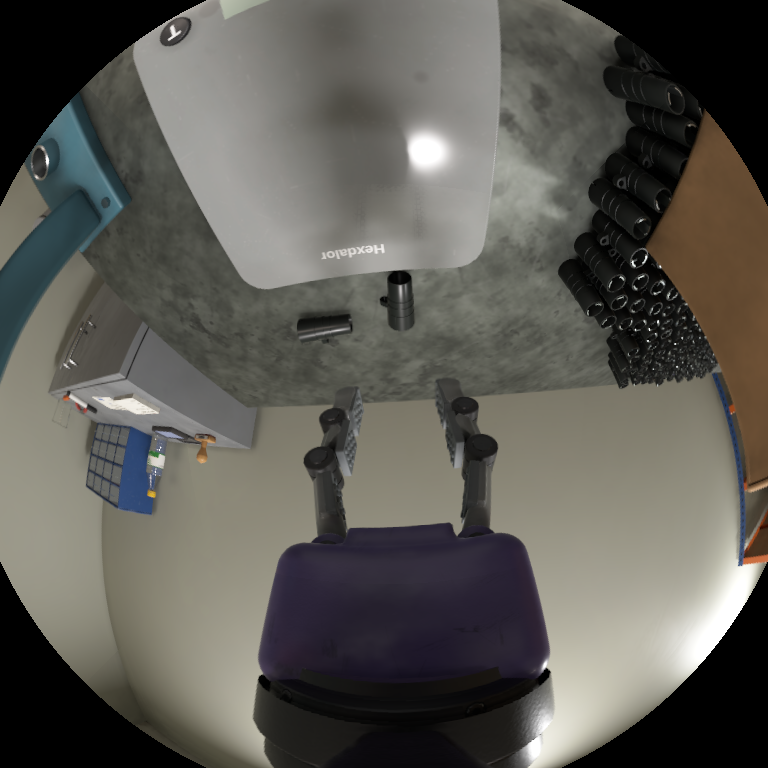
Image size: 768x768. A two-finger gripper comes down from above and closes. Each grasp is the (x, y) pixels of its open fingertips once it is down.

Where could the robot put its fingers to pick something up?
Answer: [[366, 299], [426, 295]]

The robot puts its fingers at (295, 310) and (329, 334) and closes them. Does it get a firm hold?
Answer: Yes

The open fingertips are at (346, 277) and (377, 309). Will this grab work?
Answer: No

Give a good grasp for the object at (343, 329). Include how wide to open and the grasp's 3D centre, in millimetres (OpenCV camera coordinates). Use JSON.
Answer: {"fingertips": [[295, 328], [362, 320]], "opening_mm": 65, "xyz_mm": [-52, -55, 225]}

